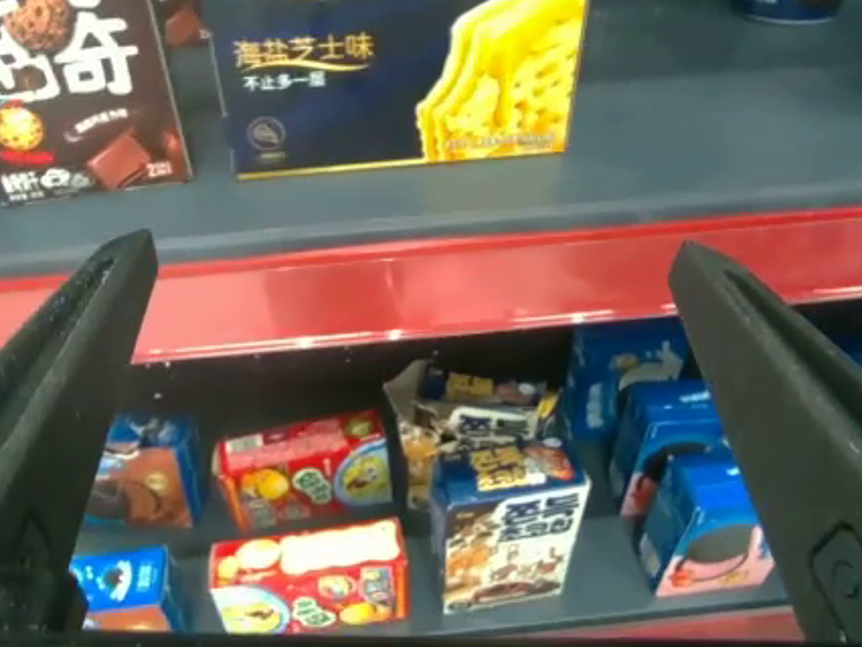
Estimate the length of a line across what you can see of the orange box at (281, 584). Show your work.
Physical span ≈ 14.4 cm
Edges: (212, 594), (407, 567)
Span in the image = sqrt((407 - 212)^2 + (594 - 567)^2) = 197 px
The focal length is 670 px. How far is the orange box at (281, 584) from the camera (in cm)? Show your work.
Depth = focal length * physical span / span in the image = 670 * 14.4 / 197 = 49.0 cm
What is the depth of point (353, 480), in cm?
58.7
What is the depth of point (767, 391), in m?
0.094
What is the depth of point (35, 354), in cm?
9.3
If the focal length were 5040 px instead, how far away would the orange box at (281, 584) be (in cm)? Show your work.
Depth = focal length * physical span / span in the image = 5040 * 14.4 / 197 = 368.4 cm
